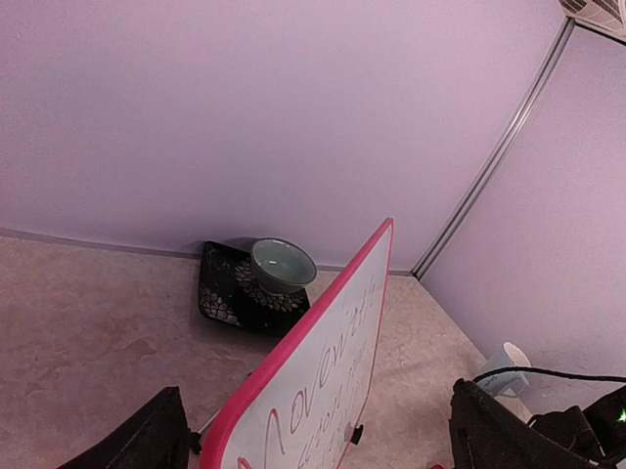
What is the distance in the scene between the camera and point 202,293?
493mm

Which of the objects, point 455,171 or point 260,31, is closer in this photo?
point 260,31

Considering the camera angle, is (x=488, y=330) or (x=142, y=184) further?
(x=488, y=330)

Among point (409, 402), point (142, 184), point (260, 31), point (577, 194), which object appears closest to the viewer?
point (260, 31)

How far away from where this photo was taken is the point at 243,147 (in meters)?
0.536

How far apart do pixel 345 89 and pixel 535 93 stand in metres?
0.628

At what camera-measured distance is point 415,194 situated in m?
0.817

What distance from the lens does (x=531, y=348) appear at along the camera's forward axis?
2.432 feet

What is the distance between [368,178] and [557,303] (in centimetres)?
57.3

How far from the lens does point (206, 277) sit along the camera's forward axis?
0.537 meters

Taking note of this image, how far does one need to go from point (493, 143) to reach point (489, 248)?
11.62 inches

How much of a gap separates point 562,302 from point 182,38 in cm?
95.2

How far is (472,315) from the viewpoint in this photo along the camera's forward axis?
89.5 cm

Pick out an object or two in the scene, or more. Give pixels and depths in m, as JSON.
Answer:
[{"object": "bowl", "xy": [284, 265], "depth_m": 0.620}]

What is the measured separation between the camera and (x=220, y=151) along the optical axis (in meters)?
0.522

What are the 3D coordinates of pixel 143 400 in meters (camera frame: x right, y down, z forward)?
(-0.192, 0.185, 0.326)

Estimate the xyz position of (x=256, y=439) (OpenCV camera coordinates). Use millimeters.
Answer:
(-23, 81, 120)

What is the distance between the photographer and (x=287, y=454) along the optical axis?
16.0cm
